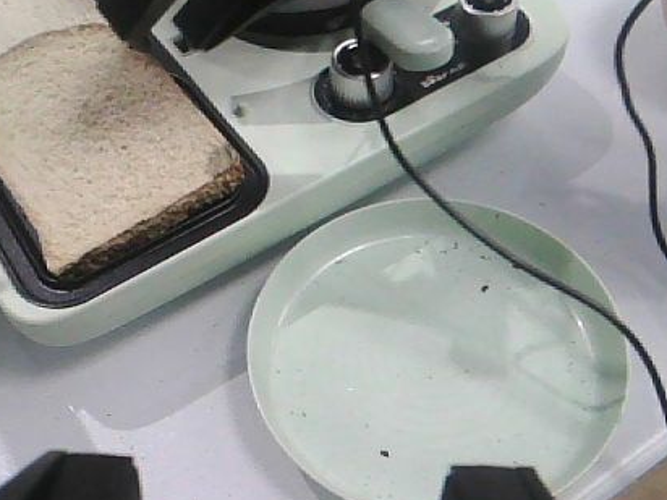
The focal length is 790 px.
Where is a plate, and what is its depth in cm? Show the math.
Pixel: (410, 358)
Edges: (273, 274), (575, 478)
Span in pixels = √((575 − 273)² + (478 − 274)²) = 364 px
Real span ≈ 18.0 cm
Depth = focal length × real span / span in pixels = 790 × 18.0 / 364 = 39.1 cm
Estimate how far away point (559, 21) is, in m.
0.454
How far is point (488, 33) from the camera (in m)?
0.439
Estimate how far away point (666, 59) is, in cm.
51.3
